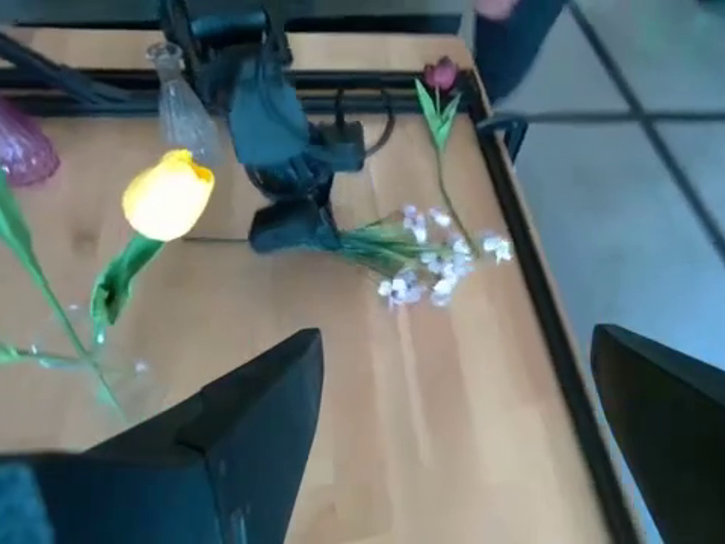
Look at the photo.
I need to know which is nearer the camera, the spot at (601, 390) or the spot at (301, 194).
The spot at (601, 390).
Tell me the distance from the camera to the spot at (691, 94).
2.147 m.
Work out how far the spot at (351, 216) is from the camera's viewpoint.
0.607 m.
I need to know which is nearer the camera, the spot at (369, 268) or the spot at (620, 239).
The spot at (369, 268).
